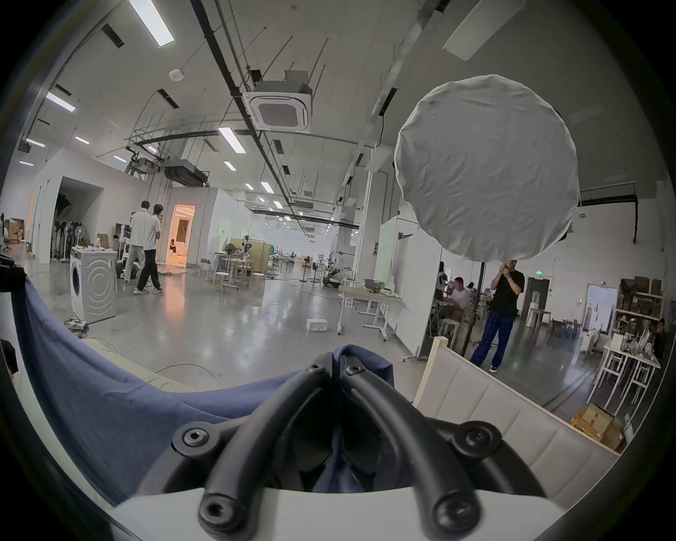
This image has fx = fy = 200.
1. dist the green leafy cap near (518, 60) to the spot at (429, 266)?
not in the image
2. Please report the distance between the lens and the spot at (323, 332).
3.10 m
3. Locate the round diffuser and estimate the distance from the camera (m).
(486, 168), 0.56 m
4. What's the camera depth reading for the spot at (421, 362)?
2.35 m
